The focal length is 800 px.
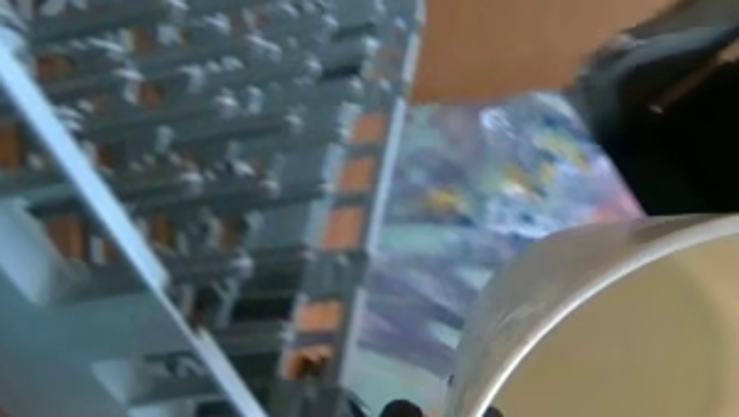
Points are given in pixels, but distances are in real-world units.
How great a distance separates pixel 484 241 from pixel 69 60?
2.222 feet

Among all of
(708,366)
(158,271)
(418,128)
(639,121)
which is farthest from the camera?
(418,128)

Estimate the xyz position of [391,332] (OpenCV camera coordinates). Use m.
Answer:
(0.033, 0.168, 1.109)

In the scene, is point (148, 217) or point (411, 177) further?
point (411, 177)

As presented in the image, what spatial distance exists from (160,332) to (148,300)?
1.8cm

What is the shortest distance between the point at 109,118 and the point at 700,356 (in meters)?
0.331

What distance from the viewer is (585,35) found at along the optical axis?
813 mm

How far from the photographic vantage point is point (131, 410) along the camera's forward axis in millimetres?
344

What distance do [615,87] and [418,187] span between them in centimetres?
77.7

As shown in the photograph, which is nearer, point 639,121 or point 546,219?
point 639,121

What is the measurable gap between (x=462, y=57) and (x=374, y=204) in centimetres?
37.2

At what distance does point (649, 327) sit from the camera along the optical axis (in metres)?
0.140

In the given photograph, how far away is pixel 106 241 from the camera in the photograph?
0.290 meters

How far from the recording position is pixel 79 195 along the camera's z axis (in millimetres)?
258

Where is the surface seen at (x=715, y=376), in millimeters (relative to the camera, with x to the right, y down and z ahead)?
(61, 29, 137)

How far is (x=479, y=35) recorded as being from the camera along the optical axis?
32.89 inches

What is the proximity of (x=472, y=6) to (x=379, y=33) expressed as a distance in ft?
0.633

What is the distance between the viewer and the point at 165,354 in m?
0.319

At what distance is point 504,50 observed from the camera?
84.0 cm

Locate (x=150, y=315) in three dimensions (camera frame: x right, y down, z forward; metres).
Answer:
(-0.077, 0.038, 0.297)

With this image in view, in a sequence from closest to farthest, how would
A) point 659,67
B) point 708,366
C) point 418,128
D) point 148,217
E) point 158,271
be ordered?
point 708,366, point 659,67, point 158,271, point 148,217, point 418,128

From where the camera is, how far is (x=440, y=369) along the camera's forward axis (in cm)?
113.1
